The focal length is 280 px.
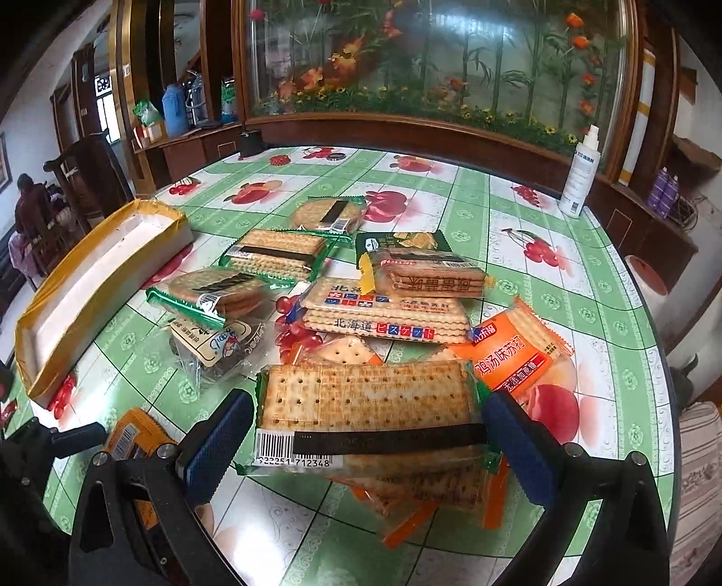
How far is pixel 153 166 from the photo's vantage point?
1358 mm

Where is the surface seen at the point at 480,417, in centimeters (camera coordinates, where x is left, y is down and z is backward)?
(-4.6, 4.4, -10.1)

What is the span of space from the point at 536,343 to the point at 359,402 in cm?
13.9

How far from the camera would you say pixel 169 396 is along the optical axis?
156 millimetres

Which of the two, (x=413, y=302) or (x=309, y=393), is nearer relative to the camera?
(x=309, y=393)

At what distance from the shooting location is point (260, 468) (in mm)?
86

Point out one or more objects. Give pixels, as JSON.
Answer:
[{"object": "flower-painted glass panel", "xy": [429, 62]}]

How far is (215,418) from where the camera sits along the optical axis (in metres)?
0.079

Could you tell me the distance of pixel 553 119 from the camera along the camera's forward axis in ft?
2.473

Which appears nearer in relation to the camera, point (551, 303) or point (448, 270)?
point (448, 270)

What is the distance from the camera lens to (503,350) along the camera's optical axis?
0.166 m

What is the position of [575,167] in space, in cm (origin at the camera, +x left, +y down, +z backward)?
(-33.3, -23.0, -31.0)

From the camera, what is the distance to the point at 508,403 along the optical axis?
0.088 metres

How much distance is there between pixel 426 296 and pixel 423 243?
10.0cm

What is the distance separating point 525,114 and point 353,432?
1.279 m

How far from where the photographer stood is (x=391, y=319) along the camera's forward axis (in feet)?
0.542

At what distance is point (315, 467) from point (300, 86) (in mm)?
1416

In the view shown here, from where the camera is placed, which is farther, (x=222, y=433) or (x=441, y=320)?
(x=441, y=320)
